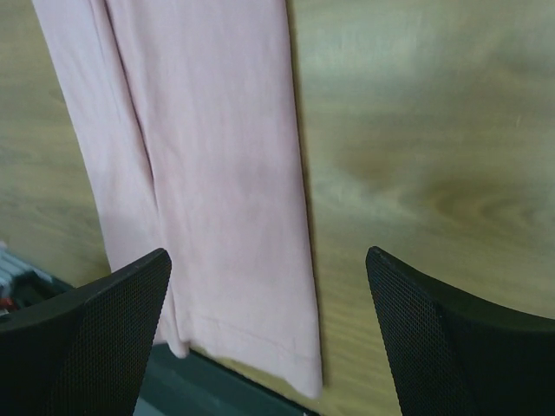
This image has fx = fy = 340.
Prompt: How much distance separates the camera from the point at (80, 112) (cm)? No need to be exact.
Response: 32 cm

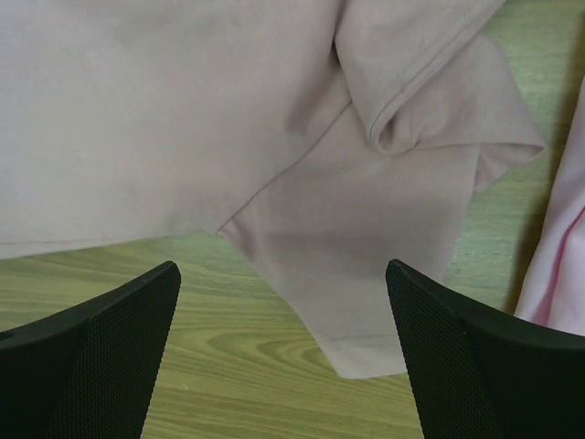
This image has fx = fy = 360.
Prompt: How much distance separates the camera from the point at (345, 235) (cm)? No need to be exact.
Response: 20 cm

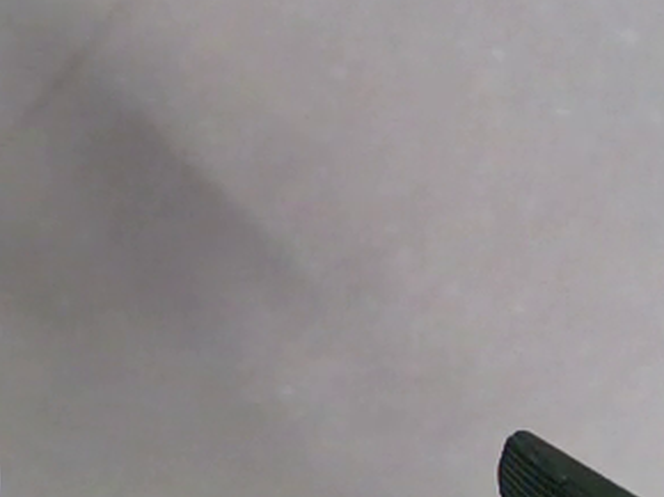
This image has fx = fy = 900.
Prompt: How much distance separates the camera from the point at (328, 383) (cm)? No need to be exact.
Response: 20 cm

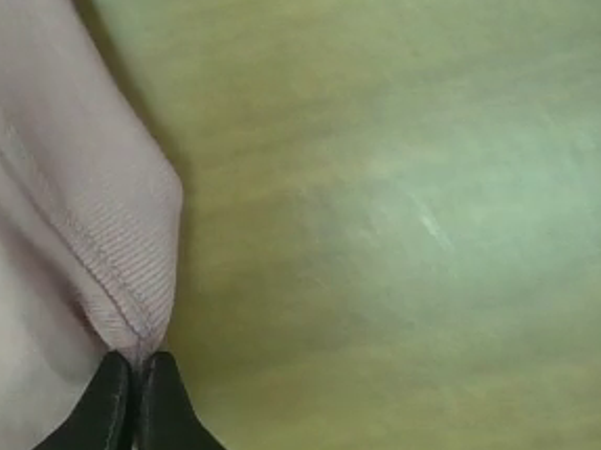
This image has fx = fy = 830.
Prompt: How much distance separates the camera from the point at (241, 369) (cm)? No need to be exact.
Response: 15 cm

